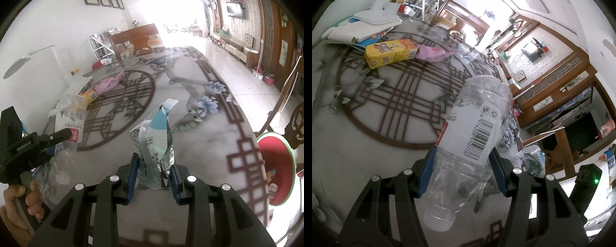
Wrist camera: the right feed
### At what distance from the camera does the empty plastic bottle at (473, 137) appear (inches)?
3.8

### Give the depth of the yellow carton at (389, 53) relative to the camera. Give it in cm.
19.4

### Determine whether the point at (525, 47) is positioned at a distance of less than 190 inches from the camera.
yes

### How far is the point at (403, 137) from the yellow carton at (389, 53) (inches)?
7.5

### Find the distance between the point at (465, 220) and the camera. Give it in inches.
6.5

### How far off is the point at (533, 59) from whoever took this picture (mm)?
2485

